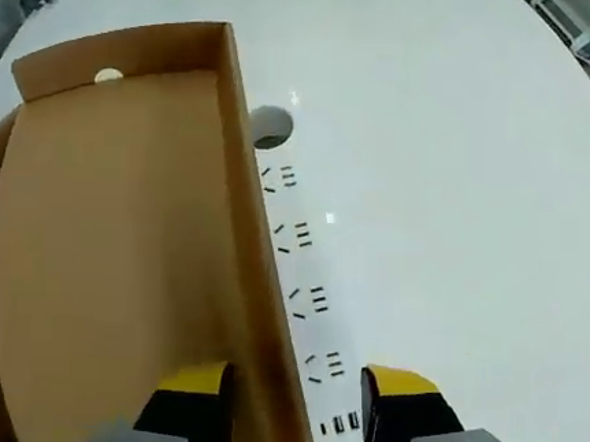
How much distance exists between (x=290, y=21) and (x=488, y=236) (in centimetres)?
28.8

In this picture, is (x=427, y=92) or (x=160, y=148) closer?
(x=160, y=148)

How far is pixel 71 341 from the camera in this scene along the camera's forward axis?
0.101 metres

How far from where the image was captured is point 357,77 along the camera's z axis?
237 millimetres

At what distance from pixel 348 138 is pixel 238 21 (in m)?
0.200

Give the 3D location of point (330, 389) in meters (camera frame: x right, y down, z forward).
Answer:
(0.024, 0.110, 0.165)

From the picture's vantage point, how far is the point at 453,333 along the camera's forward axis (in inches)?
6.85

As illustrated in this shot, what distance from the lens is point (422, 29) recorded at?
26.5cm

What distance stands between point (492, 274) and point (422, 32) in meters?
0.274

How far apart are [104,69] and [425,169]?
0.249 m

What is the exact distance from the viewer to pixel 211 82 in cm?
17.1

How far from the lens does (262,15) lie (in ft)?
0.884

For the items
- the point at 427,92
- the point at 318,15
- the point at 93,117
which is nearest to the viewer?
the point at 93,117

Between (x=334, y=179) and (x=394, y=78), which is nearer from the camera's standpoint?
(x=334, y=179)

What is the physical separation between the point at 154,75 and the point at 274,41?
14.4 cm

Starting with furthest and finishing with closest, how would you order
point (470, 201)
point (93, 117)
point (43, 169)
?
1. point (470, 201)
2. point (93, 117)
3. point (43, 169)

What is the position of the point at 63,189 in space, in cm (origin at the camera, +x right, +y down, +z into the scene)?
(-12.9, -2.0, 12.4)

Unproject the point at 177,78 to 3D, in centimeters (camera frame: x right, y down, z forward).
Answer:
(-7.7, -9.7, 16.6)

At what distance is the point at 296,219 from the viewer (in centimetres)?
19.9

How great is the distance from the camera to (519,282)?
0.598 ft

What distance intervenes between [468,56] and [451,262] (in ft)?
0.820

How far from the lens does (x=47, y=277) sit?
4.22 inches

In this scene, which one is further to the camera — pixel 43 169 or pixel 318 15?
pixel 318 15
